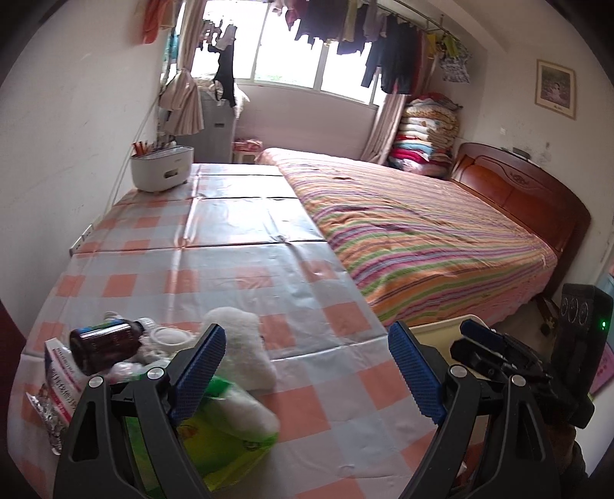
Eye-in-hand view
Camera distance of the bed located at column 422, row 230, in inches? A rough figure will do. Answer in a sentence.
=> That's 25 inches.
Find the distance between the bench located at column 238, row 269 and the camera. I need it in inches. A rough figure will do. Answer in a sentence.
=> The bench located at column 238, row 269 sits about 15 inches away.
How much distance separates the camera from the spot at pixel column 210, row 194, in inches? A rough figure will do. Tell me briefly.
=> 25 inches from the camera.
